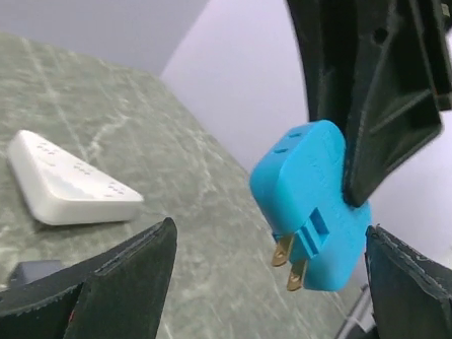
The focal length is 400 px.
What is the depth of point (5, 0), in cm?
60.3
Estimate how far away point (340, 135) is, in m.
0.18
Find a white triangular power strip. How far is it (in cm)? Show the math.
Position in the image: (69, 180)
Endpoints: (7, 159), (114, 221)
Apparent span = √((114 − 7)² + (221 − 159)²) = 124 px
True span ≈ 12.6 cm
Distance = focal length × true span / apparent span = 400 × 12.6 / 124 = 40.6 cm
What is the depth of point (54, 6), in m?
0.66
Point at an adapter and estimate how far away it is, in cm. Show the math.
Position in the image: (312, 207)
Endpoints: (285, 133), (344, 285)
Apparent span = √((344 − 285)² + (285 − 133)²) = 163 px
True span ≈ 7.0 cm
Distance = focal length × true span / apparent span = 400 × 7.0 / 163 = 17.2 cm
